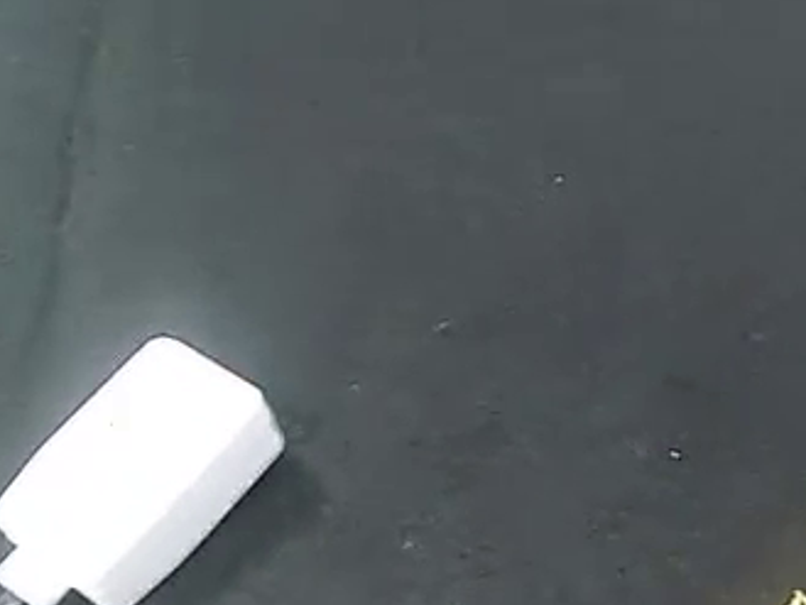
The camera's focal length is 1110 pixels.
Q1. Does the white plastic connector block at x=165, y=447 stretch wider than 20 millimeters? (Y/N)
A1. Y

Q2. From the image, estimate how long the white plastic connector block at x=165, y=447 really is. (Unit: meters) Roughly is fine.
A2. around 0.06 meters

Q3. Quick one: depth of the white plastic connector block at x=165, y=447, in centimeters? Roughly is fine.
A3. 22 centimeters, roughly.

